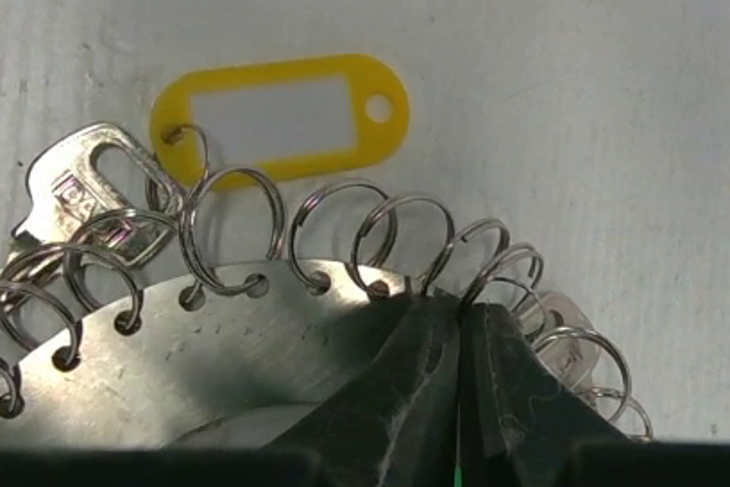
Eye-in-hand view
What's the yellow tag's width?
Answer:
approx. 2.3 cm
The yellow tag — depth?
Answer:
approx. 15.2 cm
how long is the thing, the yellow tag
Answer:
approx. 4.9 cm
